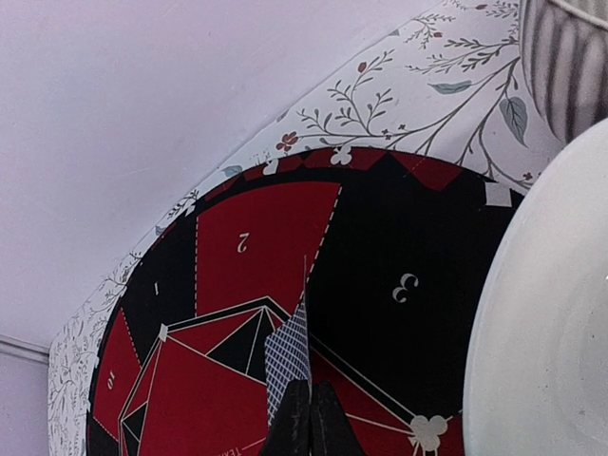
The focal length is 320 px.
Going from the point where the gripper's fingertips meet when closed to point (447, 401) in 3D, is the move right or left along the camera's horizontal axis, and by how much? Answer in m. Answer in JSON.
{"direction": "right", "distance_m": 0.055}

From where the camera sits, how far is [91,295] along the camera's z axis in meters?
0.374

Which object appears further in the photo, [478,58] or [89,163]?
[89,163]

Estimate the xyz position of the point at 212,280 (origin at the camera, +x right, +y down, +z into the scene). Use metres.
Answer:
(-0.065, 0.038, 0.218)

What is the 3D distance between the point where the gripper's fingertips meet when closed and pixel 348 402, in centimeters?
4.9

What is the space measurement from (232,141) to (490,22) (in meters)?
0.222

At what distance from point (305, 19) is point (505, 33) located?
0.447 feet

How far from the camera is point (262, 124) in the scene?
0.846 feet

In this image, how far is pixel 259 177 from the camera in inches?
9.08

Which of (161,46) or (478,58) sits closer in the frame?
(478,58)

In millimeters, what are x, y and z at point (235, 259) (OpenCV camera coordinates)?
(-47, 22, 212)

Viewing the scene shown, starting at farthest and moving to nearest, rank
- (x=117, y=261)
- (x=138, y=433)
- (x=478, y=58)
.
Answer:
1. (x=117, y=261)
2. (x=138, y=433)
3. (x=478, y=58)

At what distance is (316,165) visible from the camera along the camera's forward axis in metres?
0.200

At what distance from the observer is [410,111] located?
0.576 ft

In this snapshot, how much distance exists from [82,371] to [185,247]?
266mm

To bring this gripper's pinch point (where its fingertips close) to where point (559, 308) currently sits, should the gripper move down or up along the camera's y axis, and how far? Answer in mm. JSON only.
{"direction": "up", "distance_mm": 32}

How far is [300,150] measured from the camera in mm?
220

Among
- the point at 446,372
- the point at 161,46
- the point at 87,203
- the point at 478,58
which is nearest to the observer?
the point at 446,372

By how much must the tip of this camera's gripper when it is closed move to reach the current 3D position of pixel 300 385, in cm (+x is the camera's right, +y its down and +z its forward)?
(-0.3, -0.6, -0.7)

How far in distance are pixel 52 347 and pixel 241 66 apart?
1.937 ft

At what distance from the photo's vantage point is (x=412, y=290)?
135mm

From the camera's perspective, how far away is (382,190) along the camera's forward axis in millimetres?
164

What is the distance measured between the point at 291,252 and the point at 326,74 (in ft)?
0.474

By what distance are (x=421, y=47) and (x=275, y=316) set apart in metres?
0.198

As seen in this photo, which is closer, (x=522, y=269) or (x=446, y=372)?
(x=522, y=269)

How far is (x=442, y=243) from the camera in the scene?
135 mm

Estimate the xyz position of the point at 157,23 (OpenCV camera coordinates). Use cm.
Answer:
(-9.8, -13.4, 16.9)
